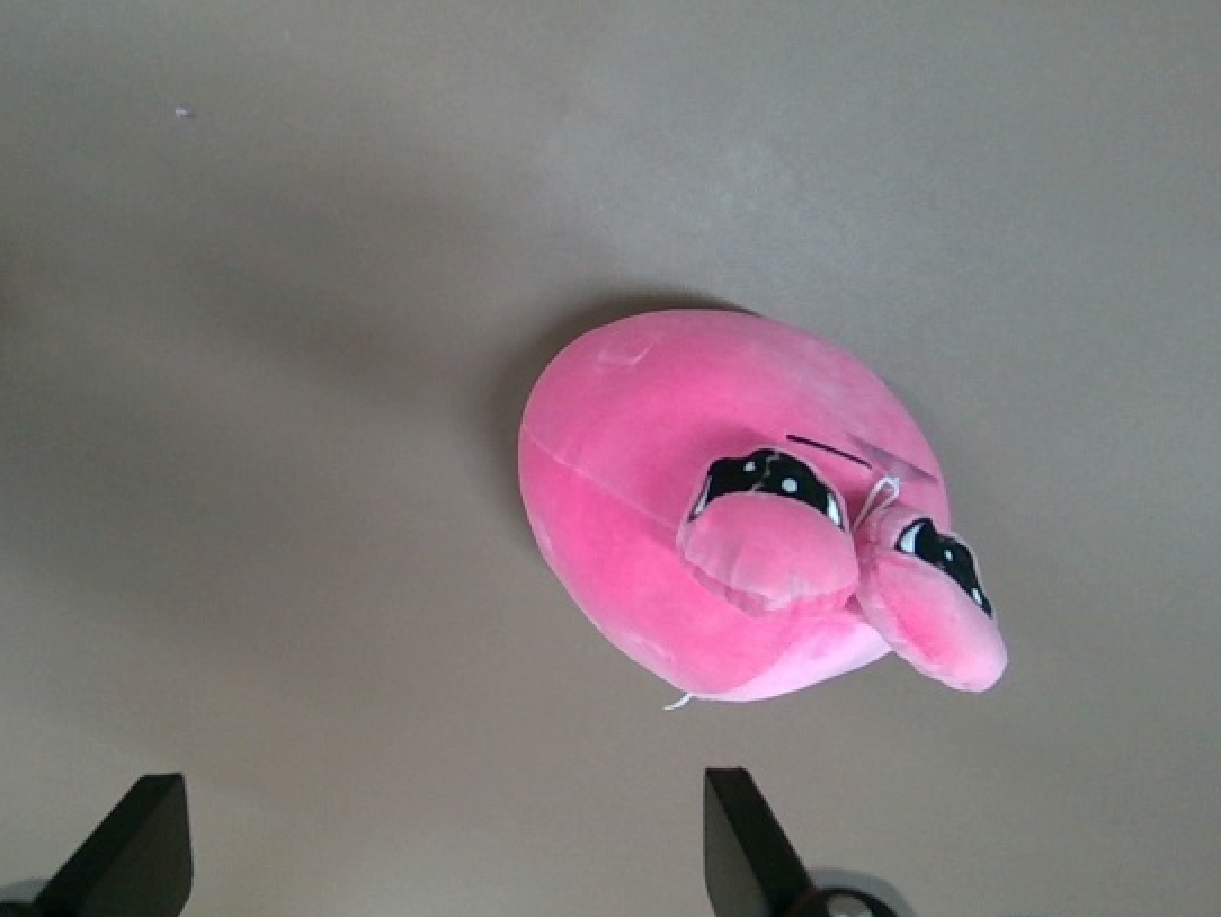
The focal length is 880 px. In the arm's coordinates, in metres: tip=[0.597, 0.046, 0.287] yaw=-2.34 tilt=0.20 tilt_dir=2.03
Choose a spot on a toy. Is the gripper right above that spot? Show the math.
Toy: at (733, 494)
Spot straight below the gripper: (516, 413)
Error right in the image ≈ 0.074 m
Error up in the image ≈ 0.019 m (as if seen from straight overhead; perspective puts the point's pixel below the landing spot)
Image right, in the arm's axes = (cos(yaw), sin(yaw)) = (cos(-2.34), sin(-2.34)) = (-0.696, -0.718)
Image up, in the arm's axes = (-sin(yaw), cos(yaw)) = (0.718, -0.696)
Move = error right × image right + error up × image up = 0.074 × (-0.696, -0.718) + 0.019 × (0.718, -0.696) = (-0.038, -0.066) m
New position = tip + move = (0.597, 0.046) + (-0.038, -0.066) = (0.559, -0.020) m
Distance to move = √((-0.038)² + (-0.066)²) = 0.076 m
Lined up (within 0.02 m)? 0.076 ≥ 0.02, so no
